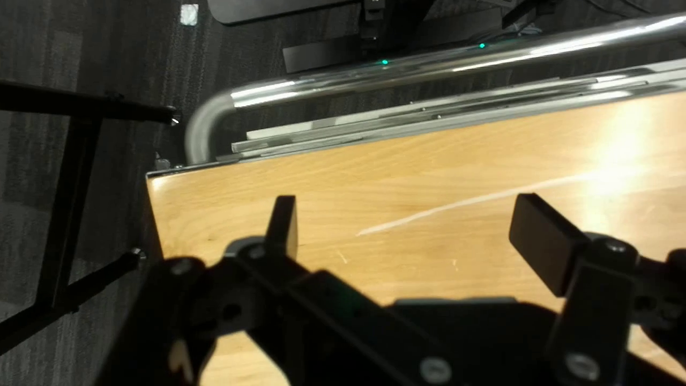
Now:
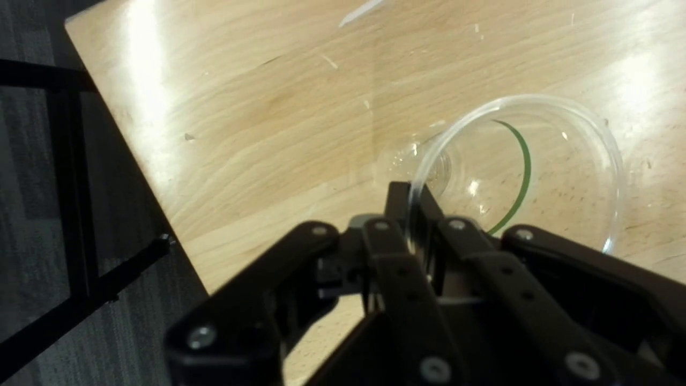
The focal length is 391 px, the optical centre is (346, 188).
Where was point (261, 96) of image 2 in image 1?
hidden
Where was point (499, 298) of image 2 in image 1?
on the gripper
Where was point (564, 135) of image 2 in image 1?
hidden
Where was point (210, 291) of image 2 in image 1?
out of view
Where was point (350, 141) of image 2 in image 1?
hidden
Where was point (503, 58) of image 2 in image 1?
[468, 287]
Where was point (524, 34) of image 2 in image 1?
[487, 275]
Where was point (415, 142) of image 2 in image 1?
hidden
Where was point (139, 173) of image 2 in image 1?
[129, 186]
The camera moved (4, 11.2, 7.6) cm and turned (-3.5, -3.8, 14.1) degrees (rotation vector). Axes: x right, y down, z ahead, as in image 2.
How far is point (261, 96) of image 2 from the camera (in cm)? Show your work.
Same point in image 1: hidden, so can't triangulate
Depth ≈ 25.0 cm
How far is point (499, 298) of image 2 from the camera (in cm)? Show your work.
Same point in image 1: it moves with the camera, so can't triangulate
Depth ≈ 9.0 cm
